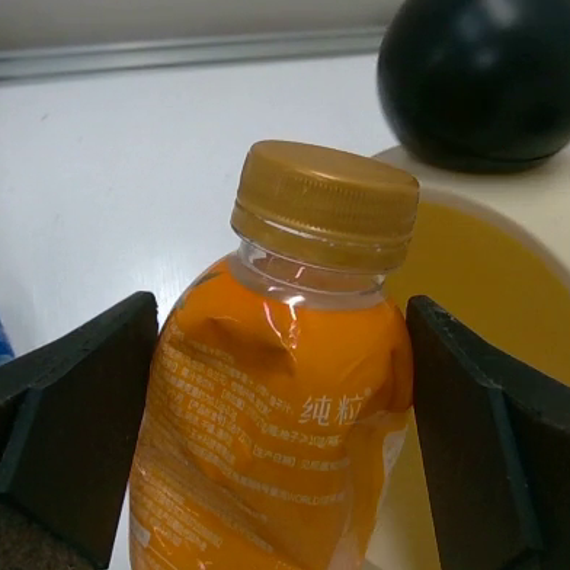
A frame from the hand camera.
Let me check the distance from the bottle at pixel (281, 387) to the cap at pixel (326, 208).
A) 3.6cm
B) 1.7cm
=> A
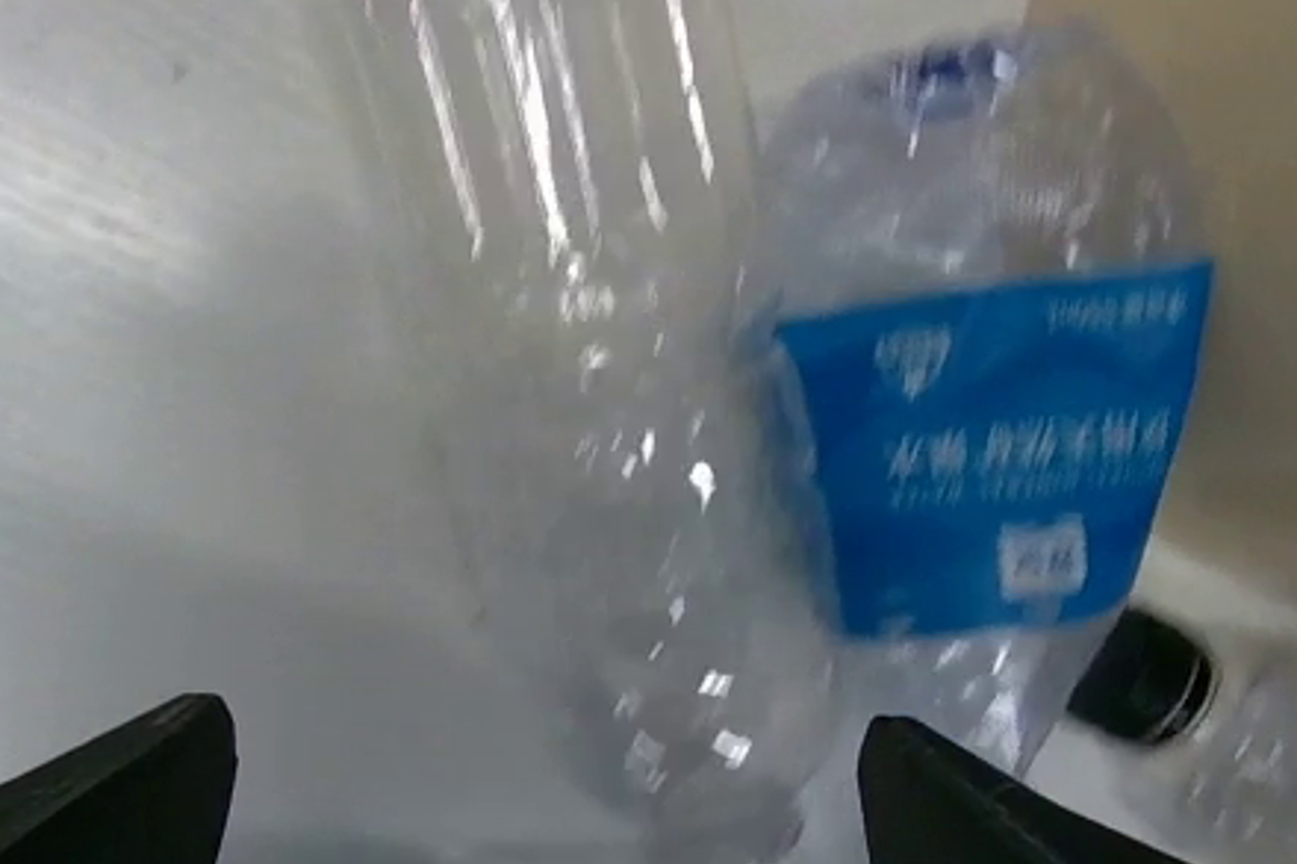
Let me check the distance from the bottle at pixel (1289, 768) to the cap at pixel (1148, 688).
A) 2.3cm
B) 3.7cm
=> B
